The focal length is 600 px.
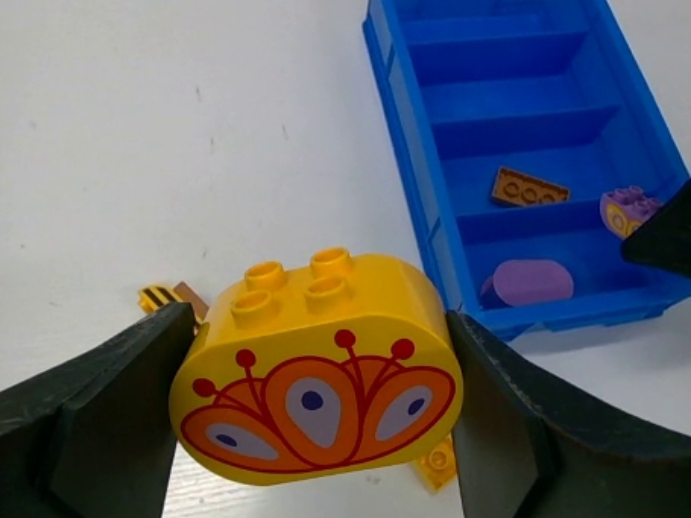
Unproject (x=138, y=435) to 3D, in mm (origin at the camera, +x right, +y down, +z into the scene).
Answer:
(-38, 32, 109)

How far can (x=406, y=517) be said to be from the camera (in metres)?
0.41

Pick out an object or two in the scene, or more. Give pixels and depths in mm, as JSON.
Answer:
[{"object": "yellow rounded brick", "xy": [312, 342], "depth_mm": 119}]

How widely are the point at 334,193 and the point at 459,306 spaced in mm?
160

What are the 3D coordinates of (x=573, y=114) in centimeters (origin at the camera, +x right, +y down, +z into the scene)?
(18.8, -11.9, 49.1)

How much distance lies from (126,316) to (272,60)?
10.69 inches

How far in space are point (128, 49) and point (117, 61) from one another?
0.02 m

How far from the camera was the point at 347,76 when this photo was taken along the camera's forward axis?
21.84 inches

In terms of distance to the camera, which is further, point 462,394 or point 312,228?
point 312,228

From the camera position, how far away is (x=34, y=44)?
0.54 metres

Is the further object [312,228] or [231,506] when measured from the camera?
[312,228]

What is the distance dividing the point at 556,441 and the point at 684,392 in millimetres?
464

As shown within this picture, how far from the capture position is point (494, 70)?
0.55m

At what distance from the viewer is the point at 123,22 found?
21.91 inches

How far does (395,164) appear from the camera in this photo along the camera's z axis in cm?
52.1

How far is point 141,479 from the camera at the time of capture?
11.2 cm

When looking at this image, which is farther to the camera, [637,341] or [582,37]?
[582,37]

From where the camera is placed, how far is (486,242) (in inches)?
19.41
